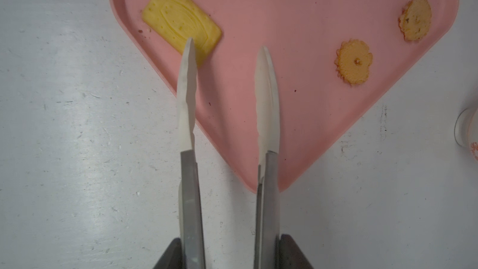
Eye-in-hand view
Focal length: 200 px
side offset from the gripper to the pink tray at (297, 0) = right 7.0 cm
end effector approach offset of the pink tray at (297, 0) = 16.5 cm
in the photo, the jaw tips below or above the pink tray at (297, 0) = below
